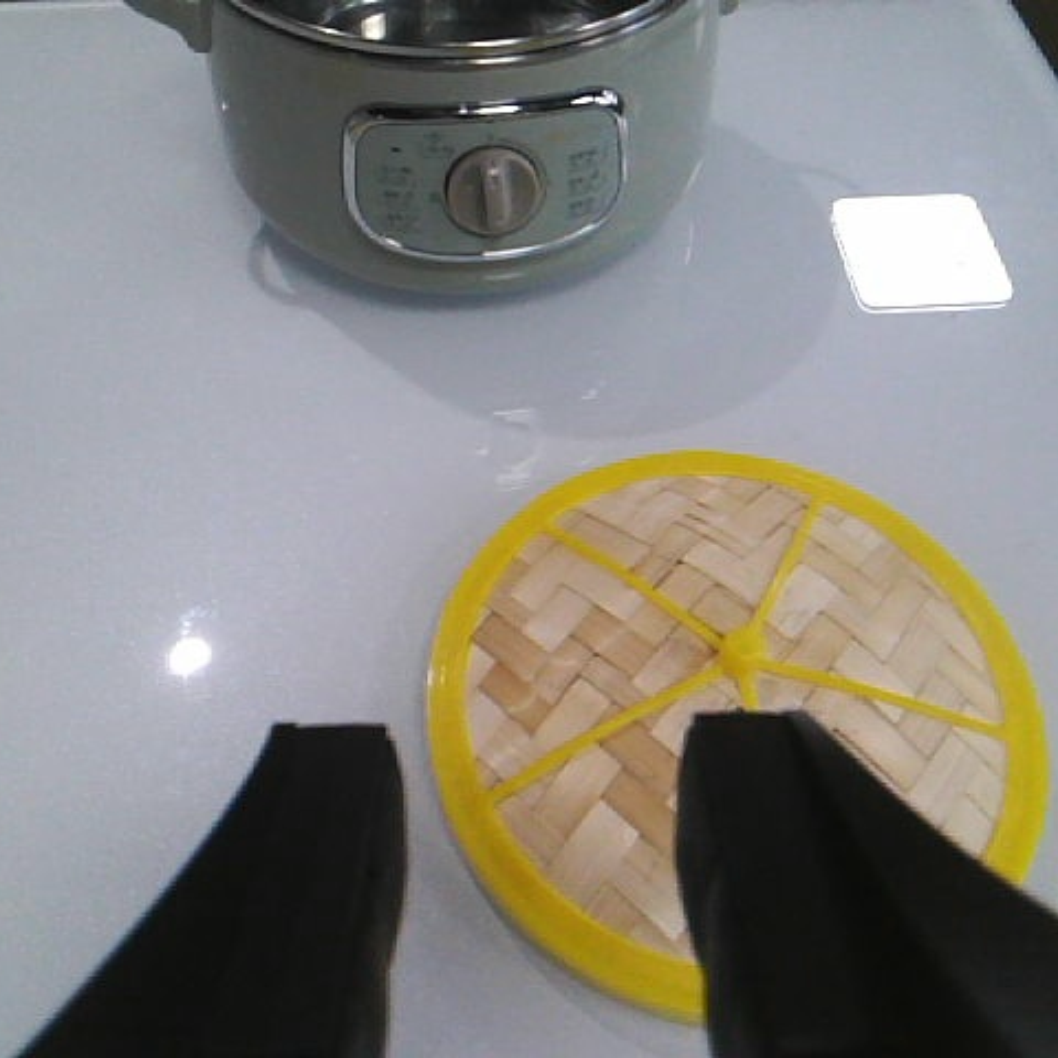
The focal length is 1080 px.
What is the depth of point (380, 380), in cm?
51.2
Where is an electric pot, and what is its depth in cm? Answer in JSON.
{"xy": [437, 144], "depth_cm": 44.1}
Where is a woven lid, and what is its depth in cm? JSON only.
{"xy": [664, 589], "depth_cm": 40.3}
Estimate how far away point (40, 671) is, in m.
0.42
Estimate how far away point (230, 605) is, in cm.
44.0
